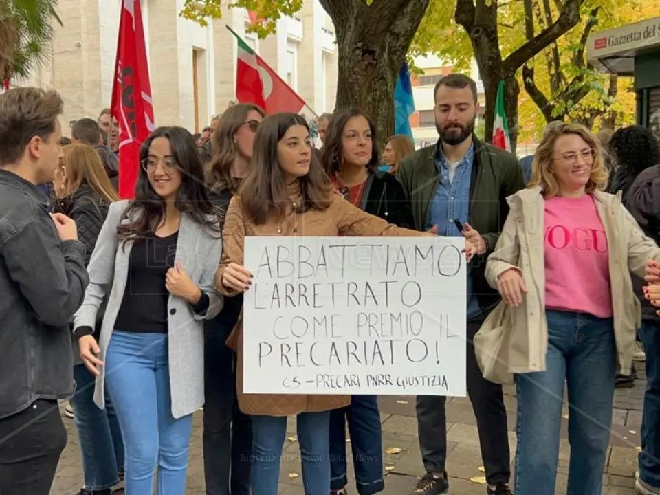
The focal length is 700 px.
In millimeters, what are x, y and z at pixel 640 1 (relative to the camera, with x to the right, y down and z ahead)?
(7148, -5678, 16377)

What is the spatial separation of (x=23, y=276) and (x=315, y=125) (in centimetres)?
275

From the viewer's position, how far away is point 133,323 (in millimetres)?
2985

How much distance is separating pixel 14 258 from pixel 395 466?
2.75 m

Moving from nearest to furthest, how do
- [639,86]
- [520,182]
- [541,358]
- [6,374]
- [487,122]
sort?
[6,374] → [541,358] → [520,182] → [639,86] → [487,122]

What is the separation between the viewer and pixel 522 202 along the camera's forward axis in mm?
3060

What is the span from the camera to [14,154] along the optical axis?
2345 mm

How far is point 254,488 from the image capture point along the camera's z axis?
3113 millimetres

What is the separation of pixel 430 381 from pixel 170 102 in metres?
5.53

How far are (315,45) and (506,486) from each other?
60.5 ft

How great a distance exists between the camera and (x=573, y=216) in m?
3.07

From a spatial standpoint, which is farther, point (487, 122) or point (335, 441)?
point (487, 122)

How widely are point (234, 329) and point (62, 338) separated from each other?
861mm

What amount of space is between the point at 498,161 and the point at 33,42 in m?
6.89

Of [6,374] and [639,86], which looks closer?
[6,374]

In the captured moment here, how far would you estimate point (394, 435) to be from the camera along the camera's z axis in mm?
4725

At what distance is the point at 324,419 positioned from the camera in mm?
3100

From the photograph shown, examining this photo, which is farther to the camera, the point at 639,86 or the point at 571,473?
the point at 639,86

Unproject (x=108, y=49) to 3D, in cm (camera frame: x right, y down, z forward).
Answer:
(-323, -290, 1021)

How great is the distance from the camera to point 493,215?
3.49m

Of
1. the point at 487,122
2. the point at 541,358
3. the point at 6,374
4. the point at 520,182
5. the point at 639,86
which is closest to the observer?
the point at 6,374

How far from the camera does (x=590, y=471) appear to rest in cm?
315

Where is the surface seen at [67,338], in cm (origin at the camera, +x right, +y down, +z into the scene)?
(-94, 33, 250)
